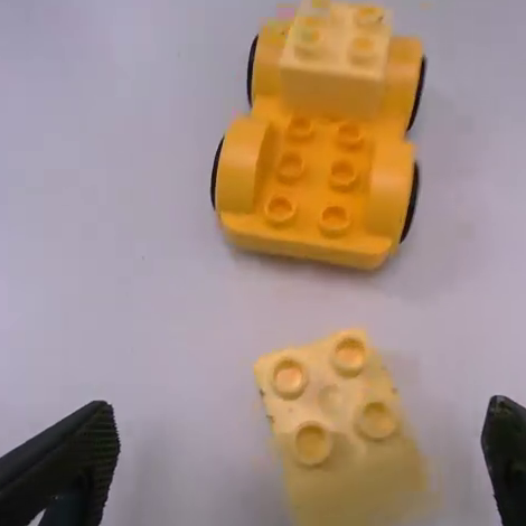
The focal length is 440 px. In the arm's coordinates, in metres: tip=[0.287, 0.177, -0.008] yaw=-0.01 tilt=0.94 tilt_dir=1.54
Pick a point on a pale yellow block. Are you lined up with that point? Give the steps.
Pale yellow block: pixel (334, 74)
Spot straight below the gripper: (298, 428)
Offset right in the image ≈ 0.010 m
Offset up in the image ≈ 0.095 m
Image right, in the arm's axes = (cos(yaw), sin(yaw)) = (cos(-0.01), sin(-0.01)) = (1.000, -0.010)
Image up, in the arm's axes = (-sin(yaw), cos(yaw)) = (0.010, 1.000)
Move = offset right × image right + offset up × image up = 0.010 × (1.000, -0.010) + 0.095 × (0.010, 1.000) = (0.011, 0.095) m
Target = tip + move = (0.287, 0.177) + (0.011, 0.095) = (0.298, 0.272) m
Distance to move = √(0.011² + 0.095²) = 0.096 m
Lined up (within 0.02 m)? 0.096 ≥ 0.02, so no
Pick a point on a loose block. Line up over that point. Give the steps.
Loose block: pixel (345, 420)
Spot straight below the gripper: (298, 428)
Offset right in the image ≈ 0.011 m
Offset up in the image ≈ 0.001 m
Image right, in the arm's axes = (cos(yaw), sin(yaw)) = (cos(-0.01), sin(-0.01)) = (1.000, -0.010)
Image up, in the arm's axes = (-sin(yaw), cos(yaw)) = (0.010, 1.000)
Move = offset right × image right + offset up × image up = 0.011 × (1.000, -0.010) + 0.001 × (0.010, 1.000) = (0.011, 0.001) m
Target = tip + move = (0.287, 0.177) + (0.011, 0.001) = (0.298, 0.178) m
Distance to move = √(0.011² + 0.001²) = 0.011 m
Lined up to begin with (within 0.02 m)? 0.011 < 0.02, so yes
